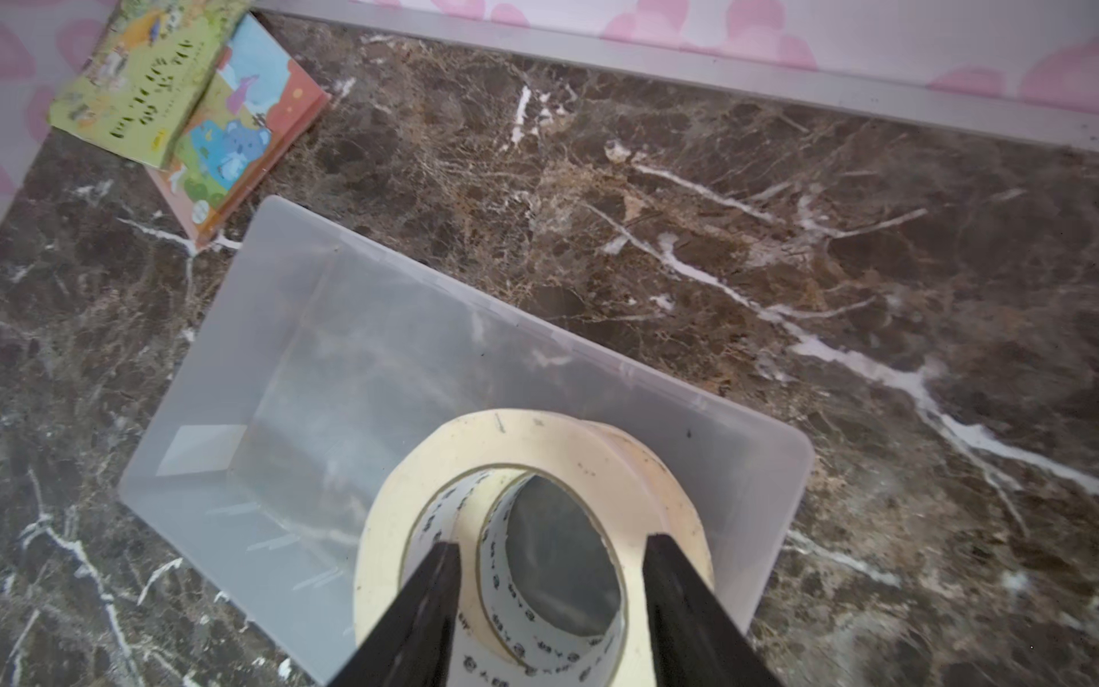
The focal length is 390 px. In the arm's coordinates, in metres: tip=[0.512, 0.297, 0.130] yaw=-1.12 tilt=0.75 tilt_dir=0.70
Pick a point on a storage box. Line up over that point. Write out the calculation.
Storage box: pixel (297, 387)
Spot straight below the gripper: (594, 506)
Gap right in the picture: about -0.196 m
Gap up in the picture: about 0.064 m
Picture right, in the arm's axes = (cos(yaw), sin(yaw)) = (cos(-1.12), sin(-1.12)) = (0.436, -0.900)
Picture up, in the arm's axes = (-sin(yaw), cos(yaw)) = (0.900, 0.436)
Move = gap right * picture right + gap up * picture up = -0.196 * (0.436, -0.900) + 0.064 * (0.900, 0.436) = (-0.028, 0.204) m
Target = tip + move = (0.512, 0.297) + (-0.028, 0.204) = (0.484, 0.501) m
Distance to move = sqrt((-0.028)^2 + 0.204^2) = 0.206 m
Lined up already (within 0.02 m)? 0.206 >= 0.02, so no
